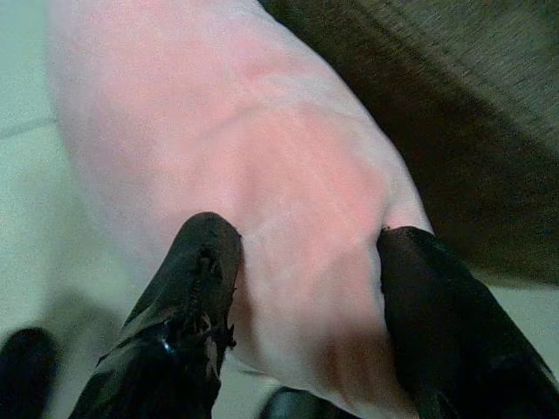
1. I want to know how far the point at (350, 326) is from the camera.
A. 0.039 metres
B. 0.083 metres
B
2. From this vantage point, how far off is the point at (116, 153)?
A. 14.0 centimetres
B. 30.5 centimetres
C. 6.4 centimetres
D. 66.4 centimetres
A
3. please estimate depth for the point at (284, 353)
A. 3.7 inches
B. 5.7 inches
A
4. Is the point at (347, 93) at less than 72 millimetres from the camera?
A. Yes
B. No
B
